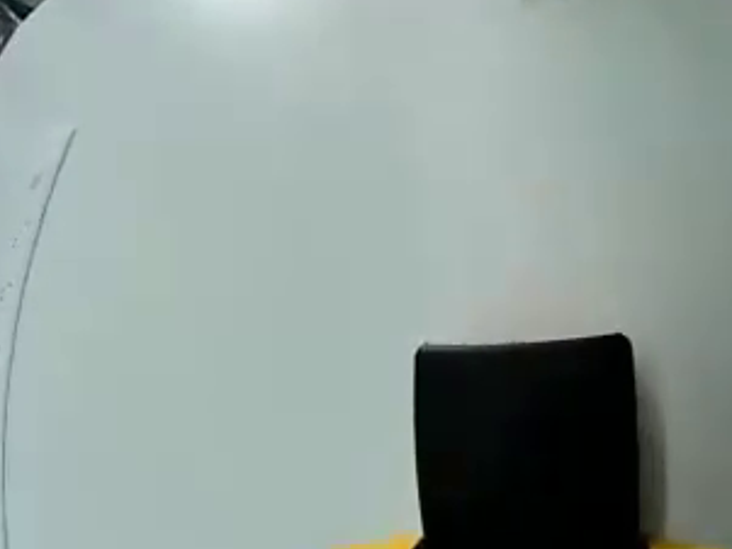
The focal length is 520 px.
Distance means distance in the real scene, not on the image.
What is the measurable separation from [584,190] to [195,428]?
0.164 metres

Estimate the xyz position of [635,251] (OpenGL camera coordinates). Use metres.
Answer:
(0.077, 0.007, -0.134)

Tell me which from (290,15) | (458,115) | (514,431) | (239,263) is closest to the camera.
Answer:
(514,431)

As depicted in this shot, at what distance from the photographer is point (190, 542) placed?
17.4 cm

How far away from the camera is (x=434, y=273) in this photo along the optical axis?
16.1cm

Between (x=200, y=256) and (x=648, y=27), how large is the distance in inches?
7.91

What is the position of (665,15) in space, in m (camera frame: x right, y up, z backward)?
(0.107, 0.104, -0.156)

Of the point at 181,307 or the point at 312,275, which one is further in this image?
the point at 181,307

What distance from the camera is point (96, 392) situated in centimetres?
22.5

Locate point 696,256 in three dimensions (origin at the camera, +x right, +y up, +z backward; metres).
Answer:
(0.093, 0.006, -0.125)

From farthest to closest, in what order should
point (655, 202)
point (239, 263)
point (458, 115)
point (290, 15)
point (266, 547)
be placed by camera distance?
point (290, 15), point (239, 263), point (458, 115), point (266, 547), point (655, 202)

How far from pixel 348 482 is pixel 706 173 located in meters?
0.148

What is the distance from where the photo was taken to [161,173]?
251 millimetres

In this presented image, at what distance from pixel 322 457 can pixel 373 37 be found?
173mm

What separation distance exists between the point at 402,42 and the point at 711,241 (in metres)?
0.149

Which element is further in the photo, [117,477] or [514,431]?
[117,477]

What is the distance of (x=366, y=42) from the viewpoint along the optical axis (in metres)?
0.217

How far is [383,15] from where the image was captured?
220 mm

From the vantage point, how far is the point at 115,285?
0.789 feet

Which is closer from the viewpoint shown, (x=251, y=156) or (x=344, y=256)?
(x=344, y=256)

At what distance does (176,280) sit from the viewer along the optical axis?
217mm

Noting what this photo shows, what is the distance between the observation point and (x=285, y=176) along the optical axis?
0.676ft

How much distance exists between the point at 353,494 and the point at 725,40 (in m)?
0.206
